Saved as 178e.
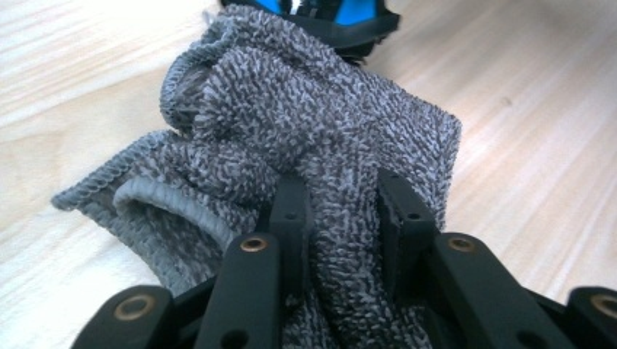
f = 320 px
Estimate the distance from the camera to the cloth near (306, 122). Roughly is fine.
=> about 3 inches
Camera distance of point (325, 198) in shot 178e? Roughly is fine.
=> about 3 inches
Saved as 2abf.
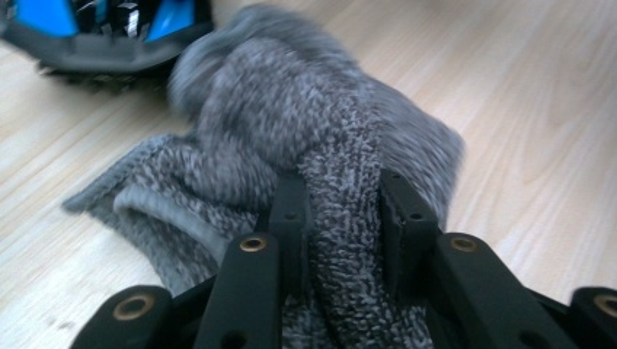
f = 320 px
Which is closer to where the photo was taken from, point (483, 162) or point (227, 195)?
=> point (227, 195)
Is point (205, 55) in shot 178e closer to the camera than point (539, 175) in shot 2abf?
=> yes
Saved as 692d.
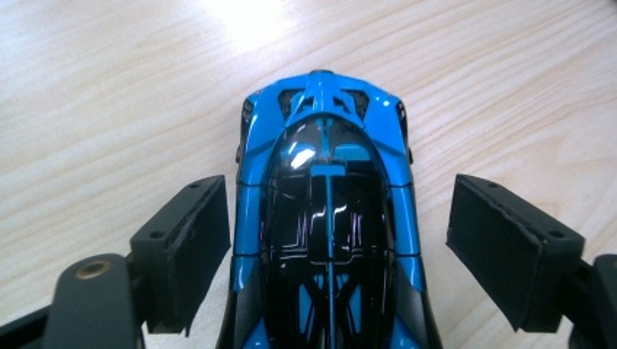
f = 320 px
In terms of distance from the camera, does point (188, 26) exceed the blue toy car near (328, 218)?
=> yes
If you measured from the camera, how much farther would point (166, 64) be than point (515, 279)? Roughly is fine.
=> about 4 inches
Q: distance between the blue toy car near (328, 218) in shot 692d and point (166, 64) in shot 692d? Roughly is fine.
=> about 5 inches
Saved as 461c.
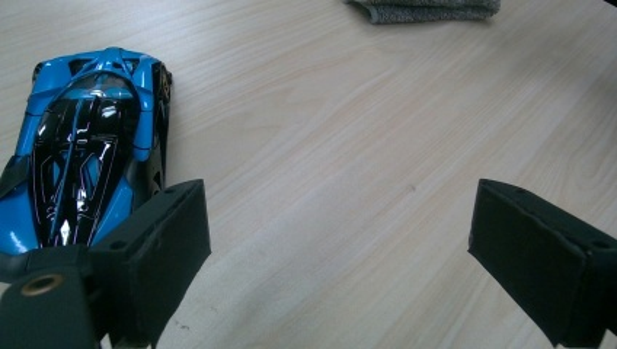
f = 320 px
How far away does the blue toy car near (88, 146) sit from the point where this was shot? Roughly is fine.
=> about 6 inches
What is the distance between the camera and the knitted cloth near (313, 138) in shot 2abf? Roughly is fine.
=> about 3 inches
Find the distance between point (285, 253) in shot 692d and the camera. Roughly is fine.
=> about 3 inches
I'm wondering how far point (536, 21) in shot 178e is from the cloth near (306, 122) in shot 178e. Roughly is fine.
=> about 7 inches
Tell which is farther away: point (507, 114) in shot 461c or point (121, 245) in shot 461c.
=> point (507, 114) in shot 461c
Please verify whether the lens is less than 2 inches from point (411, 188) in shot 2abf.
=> no
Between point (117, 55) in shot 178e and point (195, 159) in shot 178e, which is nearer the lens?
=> point (195, 159) in shot 178e
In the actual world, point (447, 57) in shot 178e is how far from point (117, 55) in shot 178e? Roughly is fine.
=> about 6 inches
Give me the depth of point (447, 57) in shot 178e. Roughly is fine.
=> about 6 inches
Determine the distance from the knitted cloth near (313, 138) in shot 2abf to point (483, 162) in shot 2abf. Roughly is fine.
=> about 4 inches
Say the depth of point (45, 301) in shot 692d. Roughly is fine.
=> about 5 inches
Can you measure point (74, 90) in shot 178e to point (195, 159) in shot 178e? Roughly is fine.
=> about 3 inches
